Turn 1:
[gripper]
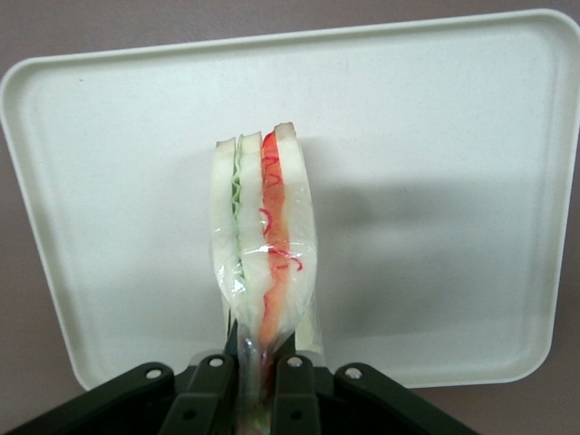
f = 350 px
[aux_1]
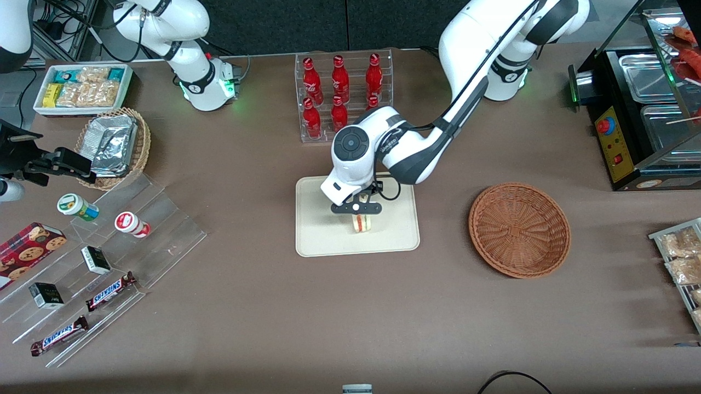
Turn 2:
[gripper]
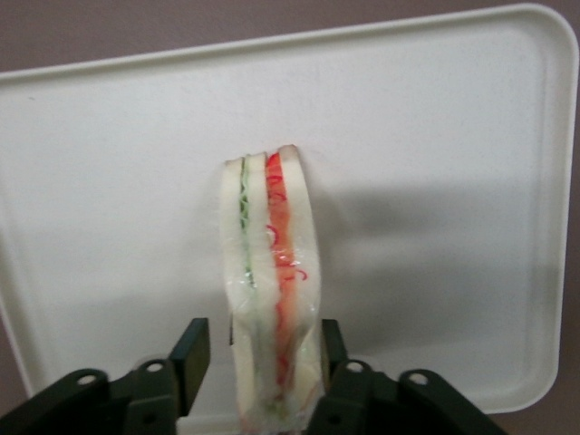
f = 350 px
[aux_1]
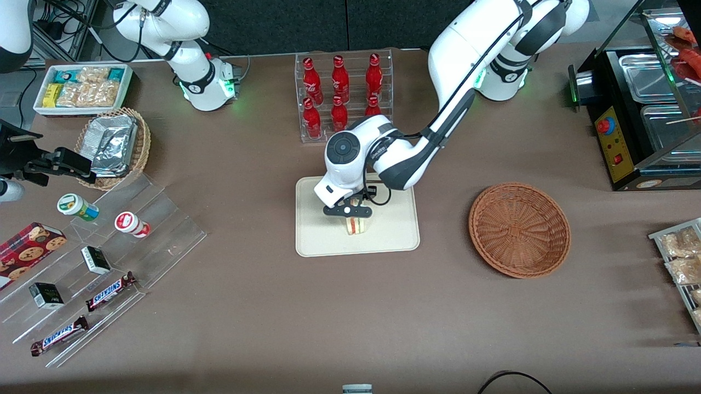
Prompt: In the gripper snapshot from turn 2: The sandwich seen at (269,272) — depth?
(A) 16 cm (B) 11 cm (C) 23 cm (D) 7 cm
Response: A

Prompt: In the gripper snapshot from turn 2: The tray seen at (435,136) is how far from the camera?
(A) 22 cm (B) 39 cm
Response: A

